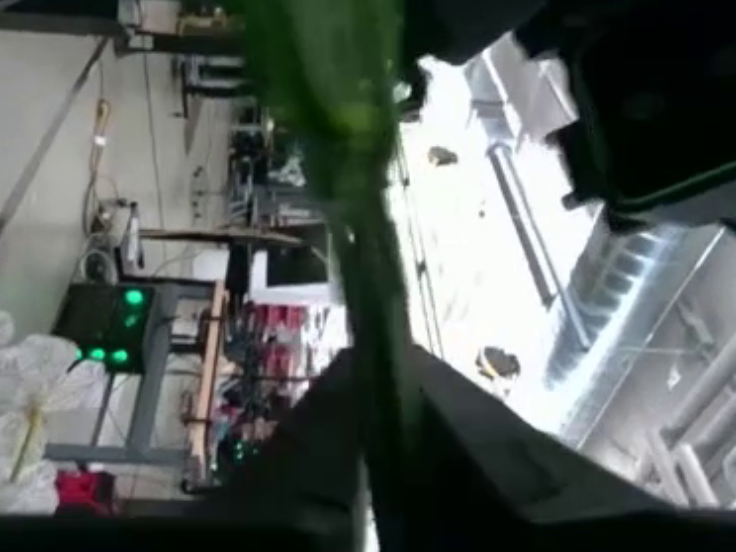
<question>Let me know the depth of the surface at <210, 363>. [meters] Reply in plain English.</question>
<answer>The surface at <210, 363> has a depth from the camera of 3.549 m.</answer>
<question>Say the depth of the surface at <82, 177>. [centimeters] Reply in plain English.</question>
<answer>Looking through the camera, the surface at <82, 177> is about 353.3 cm away.</answer>
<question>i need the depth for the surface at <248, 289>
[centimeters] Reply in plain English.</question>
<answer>From the viewpoint of this photo, the surface at <248, 289> is 424.9 cm away.</answer>
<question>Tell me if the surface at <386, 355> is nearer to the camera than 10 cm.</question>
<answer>Yes</answer>
